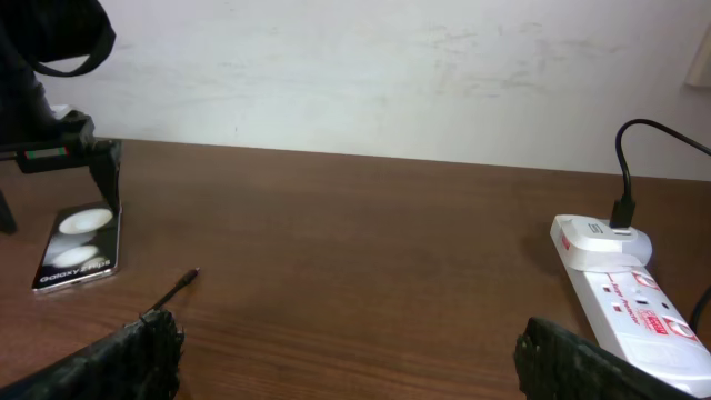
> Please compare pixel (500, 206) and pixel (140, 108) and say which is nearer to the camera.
pixel (500, 206)
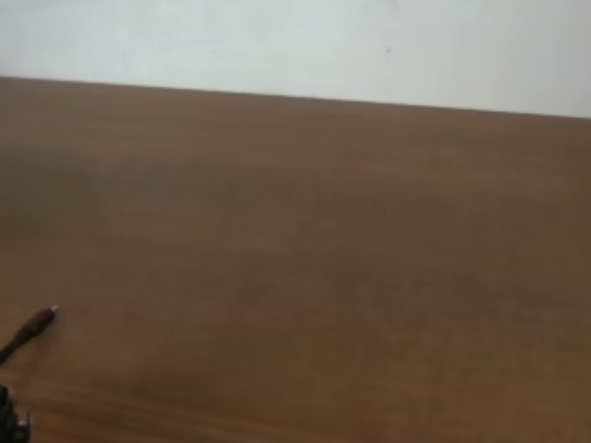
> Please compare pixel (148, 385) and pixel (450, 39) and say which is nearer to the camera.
pixel (148, 385)
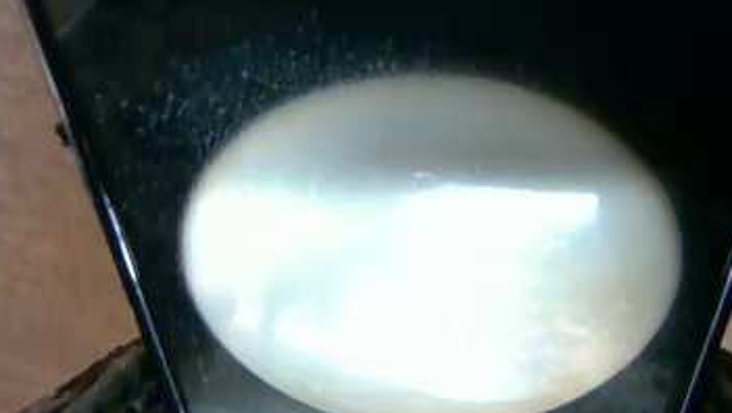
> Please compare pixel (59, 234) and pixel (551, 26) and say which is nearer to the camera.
pixel (551, 26)
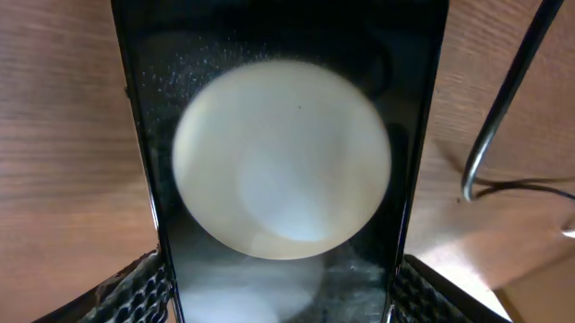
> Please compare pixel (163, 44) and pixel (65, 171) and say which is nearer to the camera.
pixel (163, 44)
